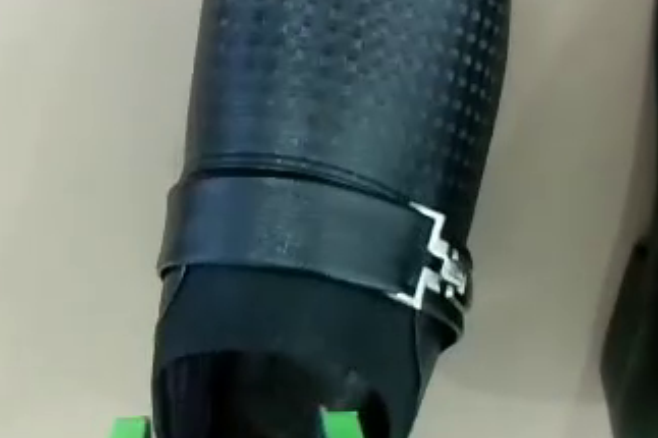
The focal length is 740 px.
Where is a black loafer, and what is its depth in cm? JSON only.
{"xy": [314, 265], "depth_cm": 16.2}
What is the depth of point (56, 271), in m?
0.282
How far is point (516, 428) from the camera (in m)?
0.279
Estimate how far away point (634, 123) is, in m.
0.214
